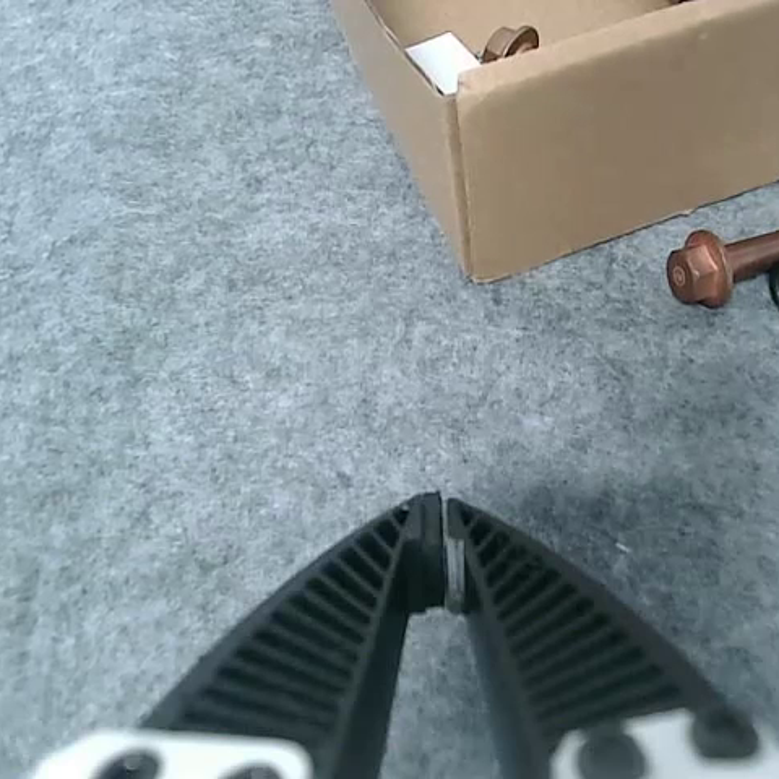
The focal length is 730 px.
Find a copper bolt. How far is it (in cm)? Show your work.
Pixel: (502, 44)
Opposite edges: (486, 47), (537, 32)
Size in the image = sqrt((537 - 486)^2 + (47 - 32)^2) = 53 px
True size ≈ 1.6 cm
Distance = focal length * true size / size in the image = 730 * 1.6 / 53 = 22.0 cm
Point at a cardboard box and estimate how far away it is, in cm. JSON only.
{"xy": [654, 109], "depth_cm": 17.1}
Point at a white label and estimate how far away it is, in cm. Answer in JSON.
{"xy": [442, 55], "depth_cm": 24.3}
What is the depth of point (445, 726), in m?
0.156
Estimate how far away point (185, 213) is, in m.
0.220
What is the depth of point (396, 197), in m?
0.222
